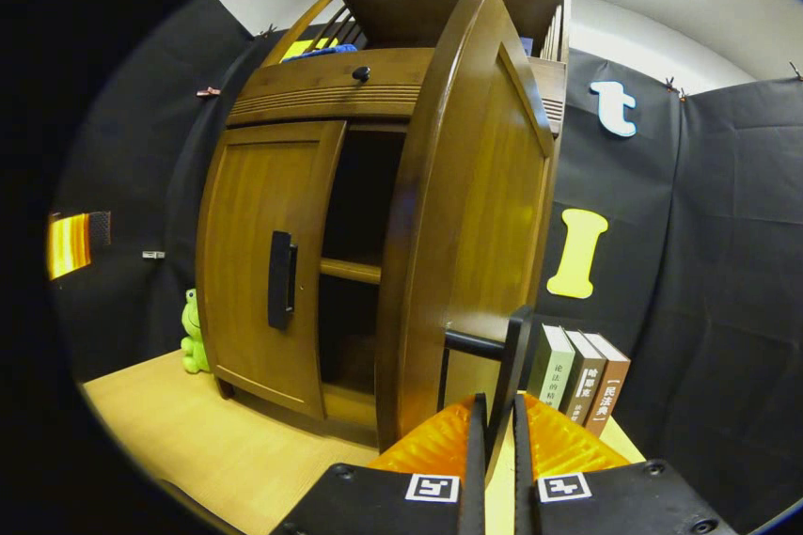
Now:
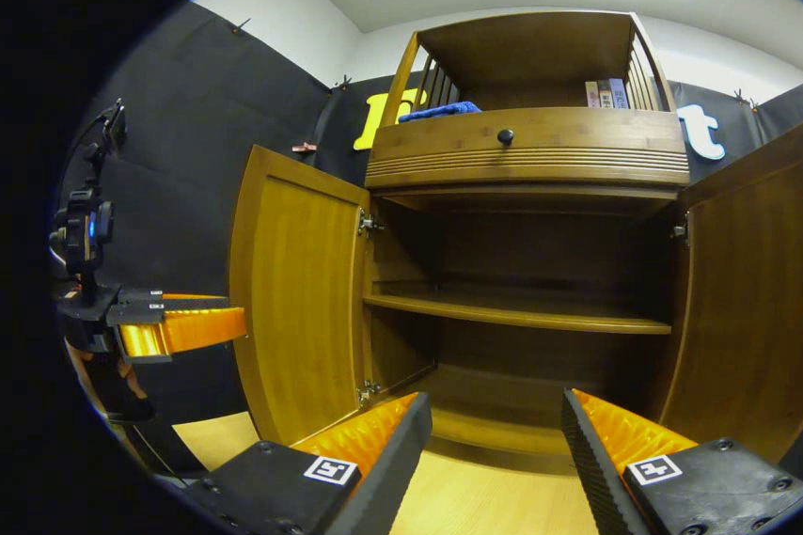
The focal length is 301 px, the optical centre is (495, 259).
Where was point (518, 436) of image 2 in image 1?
[362, 409]
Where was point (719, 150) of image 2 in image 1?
[630, 128]
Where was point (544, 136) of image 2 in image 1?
[404, 74]
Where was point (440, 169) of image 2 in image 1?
[292, 107]
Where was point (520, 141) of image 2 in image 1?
[377, 78]
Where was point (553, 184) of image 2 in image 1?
[398, 124]
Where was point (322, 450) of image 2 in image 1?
on the gripper
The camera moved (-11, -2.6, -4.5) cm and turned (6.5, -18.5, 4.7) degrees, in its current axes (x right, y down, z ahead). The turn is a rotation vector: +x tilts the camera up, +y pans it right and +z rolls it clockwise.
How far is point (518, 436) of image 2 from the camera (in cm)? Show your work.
In image 1: (362, 409)
Lens distortion: too large to triangulate
Depth by eye ≈ 50.1 cm
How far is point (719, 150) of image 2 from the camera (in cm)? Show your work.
In image 1: (630, 128)
Lens distortion: too large to triangulate
Depth by eye ≈ 83.0 cm
